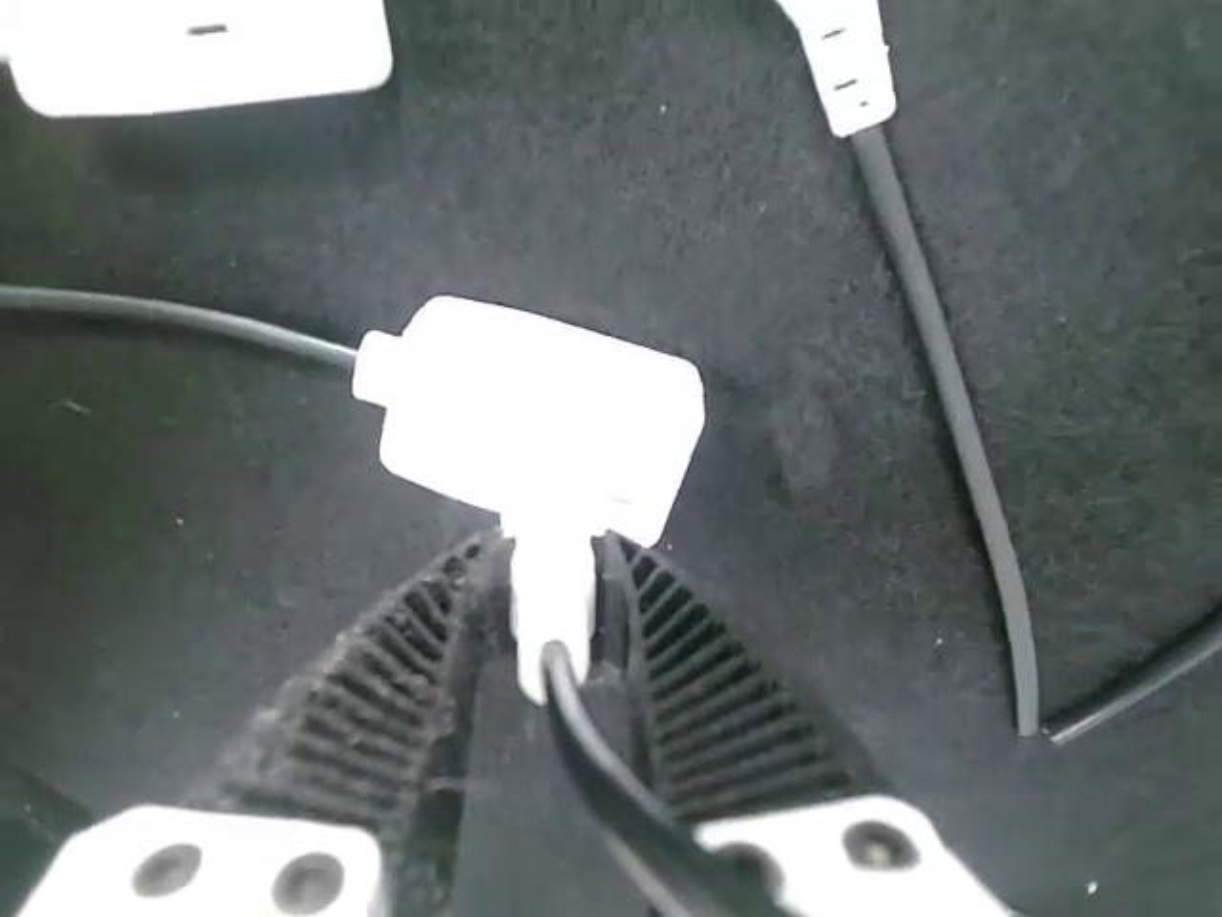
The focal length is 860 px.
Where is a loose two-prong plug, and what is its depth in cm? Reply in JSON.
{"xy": [841, 58], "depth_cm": 12.7}
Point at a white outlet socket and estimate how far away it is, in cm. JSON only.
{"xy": [537, 423], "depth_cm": 13.1}
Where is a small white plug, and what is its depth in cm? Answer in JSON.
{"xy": [556, 608], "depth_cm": 11.8}
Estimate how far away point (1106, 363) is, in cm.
14.8
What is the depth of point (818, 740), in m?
0.09
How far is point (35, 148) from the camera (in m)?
0.14
